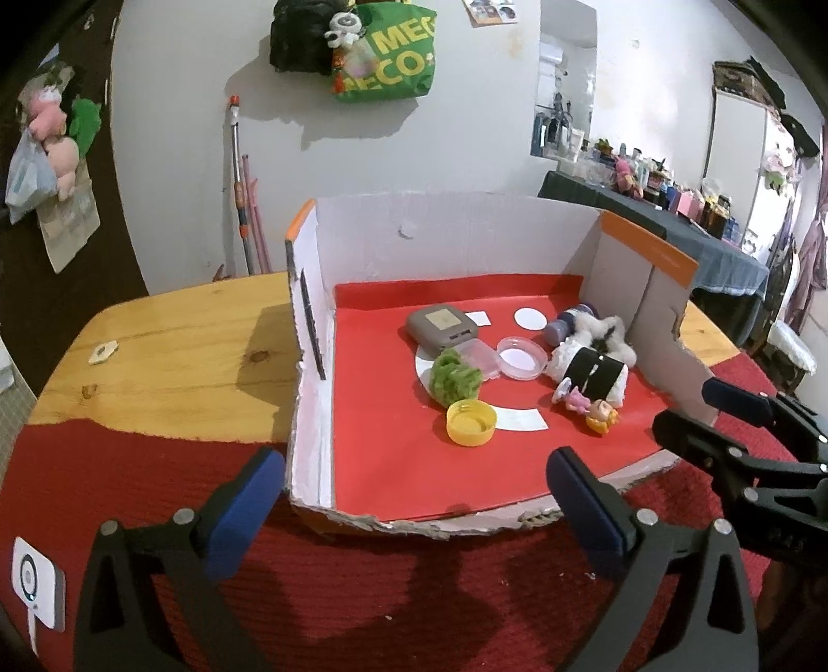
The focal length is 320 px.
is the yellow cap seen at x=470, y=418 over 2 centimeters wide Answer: Yes
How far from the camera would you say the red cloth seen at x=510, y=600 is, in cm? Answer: The red cloth seen at x=510, y=600 sits about 11.6 centimeters away.
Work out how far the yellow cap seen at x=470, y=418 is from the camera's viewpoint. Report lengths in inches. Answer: About 7.4 inches.
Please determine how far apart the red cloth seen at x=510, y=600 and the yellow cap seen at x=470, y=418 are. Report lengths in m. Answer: Somewhere around 0.109 meters.
